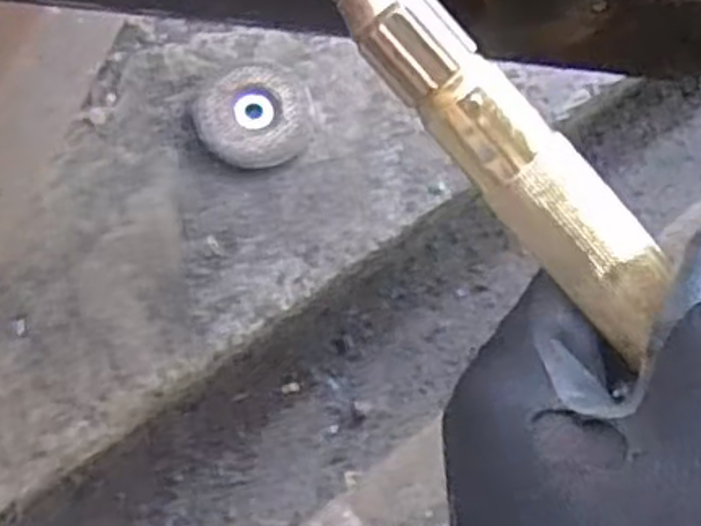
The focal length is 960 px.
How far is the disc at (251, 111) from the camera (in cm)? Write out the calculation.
Opposite edges: (190, 115), (313, 115)
Actual span ≈ 9.5 cm
Span in pixels = 313 - 190 = 123 px
Distance = focal length · actual span / span in pixels = 960 · 9.5 / 123 = 74.1 cm
